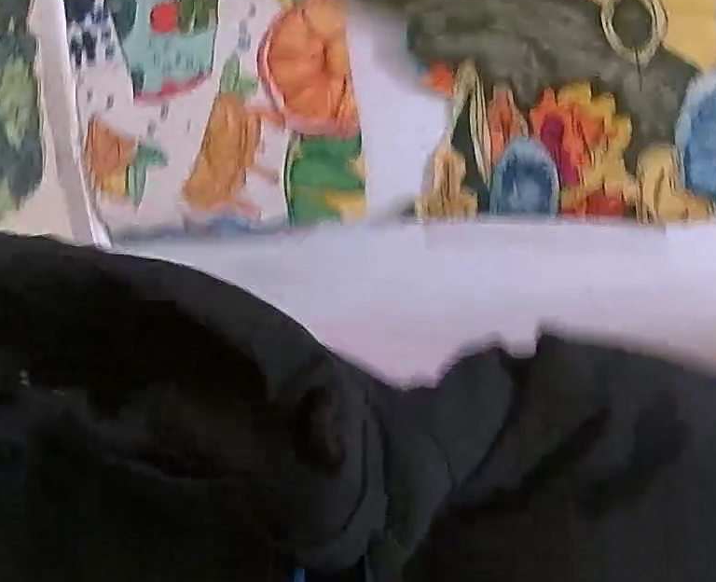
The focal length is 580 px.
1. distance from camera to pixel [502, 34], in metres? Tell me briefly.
The camera is separated from pixel [502, 34] by 0.350 m.
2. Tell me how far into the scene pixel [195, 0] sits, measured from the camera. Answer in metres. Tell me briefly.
Pixel [195, 0] appears at a camera distance of 0.410 m.
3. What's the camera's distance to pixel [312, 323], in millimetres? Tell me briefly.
Pixel [312, 323] appears at a camera distance of 474 mm.
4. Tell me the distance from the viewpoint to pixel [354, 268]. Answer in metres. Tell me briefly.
Pixel [354, 268] lies at roughly 0.445 m from the camera.
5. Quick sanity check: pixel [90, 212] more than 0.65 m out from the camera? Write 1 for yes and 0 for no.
0
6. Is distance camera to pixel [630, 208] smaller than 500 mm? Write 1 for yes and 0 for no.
1
